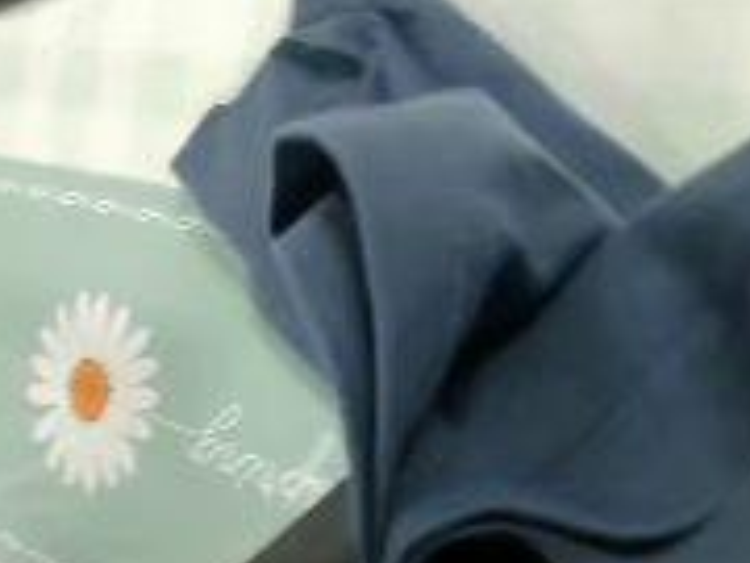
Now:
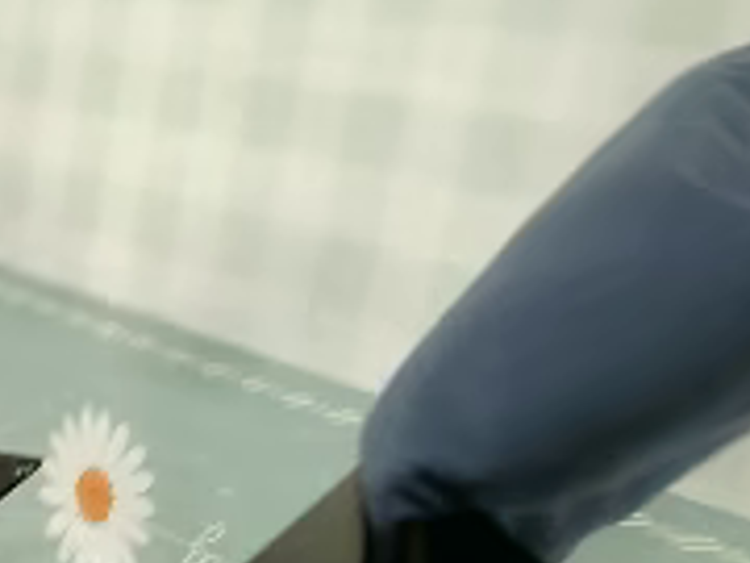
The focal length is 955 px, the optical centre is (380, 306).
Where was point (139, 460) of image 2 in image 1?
[141, 345]
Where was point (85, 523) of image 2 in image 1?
[77, 421]
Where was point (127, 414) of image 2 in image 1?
[131, 296]
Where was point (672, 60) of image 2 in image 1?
out of view
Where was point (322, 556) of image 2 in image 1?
on the gripper
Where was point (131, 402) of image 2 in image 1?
[137, 281]
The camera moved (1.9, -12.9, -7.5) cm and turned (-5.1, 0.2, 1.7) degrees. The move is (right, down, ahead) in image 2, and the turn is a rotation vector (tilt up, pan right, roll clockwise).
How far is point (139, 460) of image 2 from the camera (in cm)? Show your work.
Match in image 1: (141, 345)
Lens distortion: small
Without the rotation = (141, 345) rotated by (5.1, -0.2, -1.7) degrees = (137, 267)
Parallax in y = 267 - 460 = -193 px
Pixels from centre = 267 - 306 = -39 px
Depth = (focal length * move down - pixels from centre * move ahead) / parallax = (955 * (-12.9) - (-39) * (-7.5)) / (-193) = (-12319.5 - 292.5) / (-193) = -12612 / (-193) = 65.3 cm
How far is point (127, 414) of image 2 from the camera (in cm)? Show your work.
Match in image 1: (131, 296)
Lens distortion: small
Without the rotation = (131, 296) rotated by (5.1, -0.2, -1.7) degrees = (125, 218)
Parallax in y = 218 - 414 = -196 px
Pixels from centre = 218 - 306 = -88 px
Depth = (focal length * move down - pixels from centre * move ahead) / parallax = (955 * (-12.9) - (-88) * (-7.5)) / (-196) = (-12319.5 - 660) / (-196) = -12979.5 / (-196) = 66.2 cm
